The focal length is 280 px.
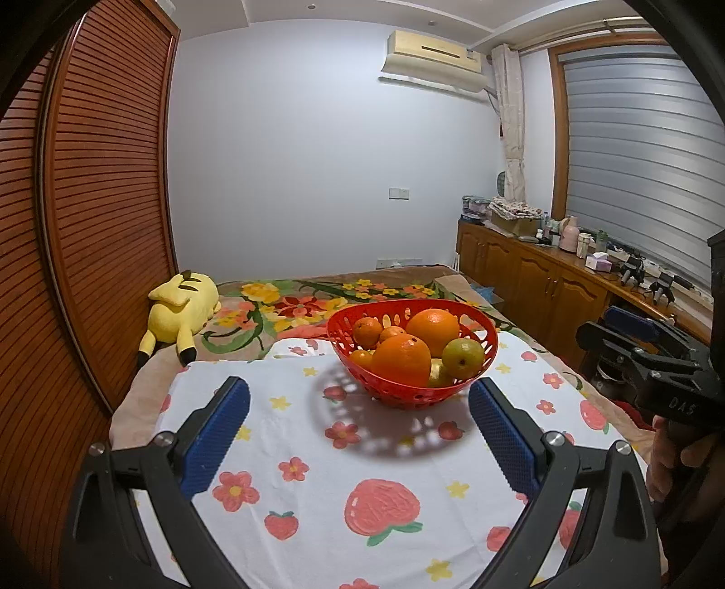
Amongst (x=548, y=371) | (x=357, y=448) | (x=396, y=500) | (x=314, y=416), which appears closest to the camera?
(x=396, y=500)

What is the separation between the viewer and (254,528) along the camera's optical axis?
192mm

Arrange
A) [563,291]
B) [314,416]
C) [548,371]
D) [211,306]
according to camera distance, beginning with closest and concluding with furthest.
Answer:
[314,416] < [548,371] < [211,306] < [563,291]

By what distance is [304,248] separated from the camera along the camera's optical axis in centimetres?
214.3

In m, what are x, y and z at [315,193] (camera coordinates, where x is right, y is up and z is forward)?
(-0.346, 0.808, 1.979)

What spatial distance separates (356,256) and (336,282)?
0.845 metres

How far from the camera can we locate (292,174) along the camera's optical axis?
1.873m

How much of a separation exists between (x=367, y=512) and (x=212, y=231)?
2182 millimetres

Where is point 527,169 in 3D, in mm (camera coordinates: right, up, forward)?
(1365, 1080, 1804)

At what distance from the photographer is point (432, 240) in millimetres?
2351

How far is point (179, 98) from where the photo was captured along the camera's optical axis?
4.449ft

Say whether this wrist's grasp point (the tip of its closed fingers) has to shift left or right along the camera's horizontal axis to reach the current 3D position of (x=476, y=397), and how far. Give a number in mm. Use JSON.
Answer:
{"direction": "right", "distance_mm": 50}

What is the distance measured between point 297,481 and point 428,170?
2302 millimetres

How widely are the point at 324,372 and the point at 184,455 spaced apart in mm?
380

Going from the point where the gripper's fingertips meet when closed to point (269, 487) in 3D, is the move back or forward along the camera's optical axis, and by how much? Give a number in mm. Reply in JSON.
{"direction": "forward", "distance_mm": 111}

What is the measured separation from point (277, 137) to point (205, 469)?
214.7cm

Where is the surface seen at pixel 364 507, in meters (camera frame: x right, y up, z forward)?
(0.004, -0.214, 0.230)

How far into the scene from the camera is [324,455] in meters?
0.292

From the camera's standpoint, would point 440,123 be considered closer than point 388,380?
No

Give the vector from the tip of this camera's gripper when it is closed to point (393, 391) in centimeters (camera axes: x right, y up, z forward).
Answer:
(3.7, -6.6, 16.7)

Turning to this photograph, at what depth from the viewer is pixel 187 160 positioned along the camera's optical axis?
1.609 metres

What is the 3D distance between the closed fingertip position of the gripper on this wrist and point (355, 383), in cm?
29.9

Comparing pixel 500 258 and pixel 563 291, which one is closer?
pixel 563 291

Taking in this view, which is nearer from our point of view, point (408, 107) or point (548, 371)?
point (548, 371)

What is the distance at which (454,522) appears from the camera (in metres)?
0.207

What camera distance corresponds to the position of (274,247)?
6.834 feet

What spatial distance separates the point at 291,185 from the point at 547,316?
6.447 feet
